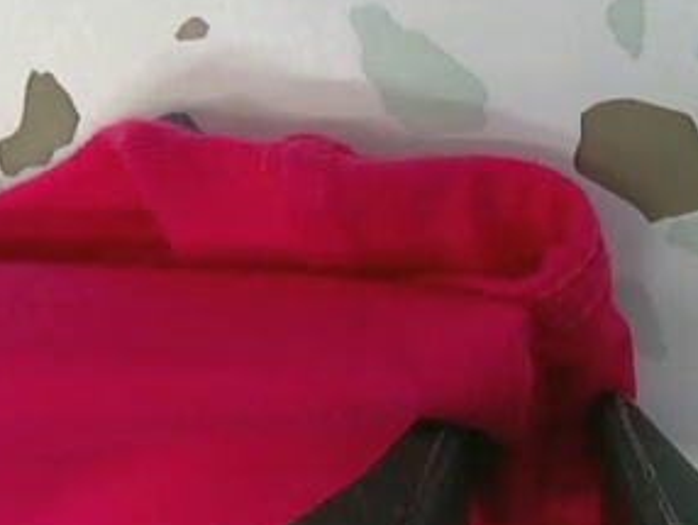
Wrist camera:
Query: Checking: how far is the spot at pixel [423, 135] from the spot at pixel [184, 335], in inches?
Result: 1.8
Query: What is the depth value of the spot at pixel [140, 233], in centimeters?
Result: 15.2
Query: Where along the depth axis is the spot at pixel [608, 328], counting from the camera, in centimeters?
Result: 13.4
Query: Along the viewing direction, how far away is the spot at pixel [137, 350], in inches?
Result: 5.8
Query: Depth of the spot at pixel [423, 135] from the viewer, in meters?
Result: 0.138
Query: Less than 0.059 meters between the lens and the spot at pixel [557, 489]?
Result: No.
